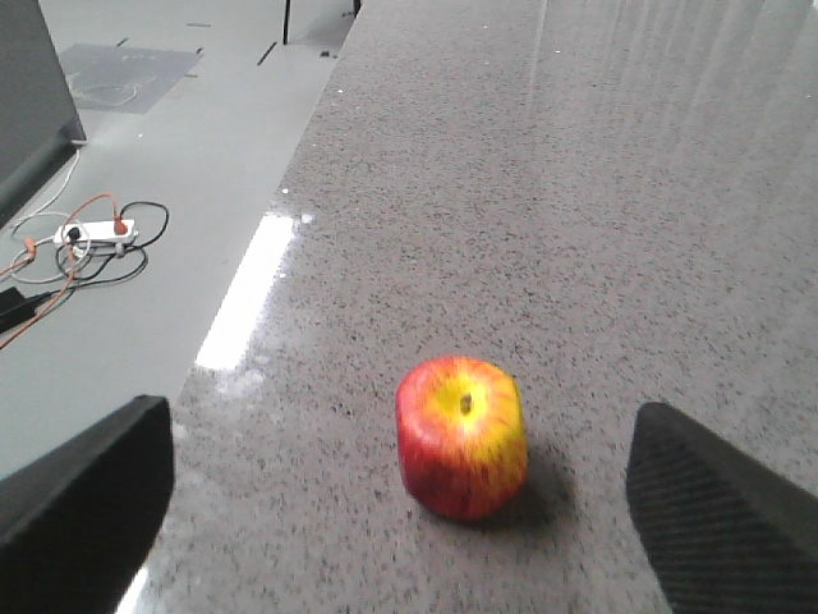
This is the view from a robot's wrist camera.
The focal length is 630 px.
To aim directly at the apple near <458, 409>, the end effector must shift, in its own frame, down.
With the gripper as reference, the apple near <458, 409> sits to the right.
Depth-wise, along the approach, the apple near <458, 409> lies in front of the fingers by 0.15 m.
